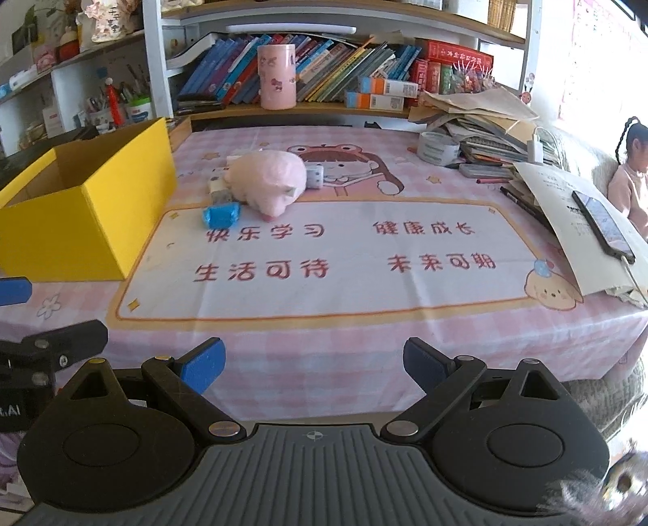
the spot at pixel (252, 172) observed depth: 33.0 cm
the spot at pixel (505, 378) distance from viewpoint: 7.2 cm
farther from viewpoint the spot at pixel (161, 204) vs the spot at pixel (83, 259): The spot at pixel (161, 204)
line length the spot at pixel (523, 325) to the spot at pixel (536, 376): 22.6 cm
further back: the spot at pixel (536, 376) or the spot at pixel (523, 325): The spot at pixel (523, 325)
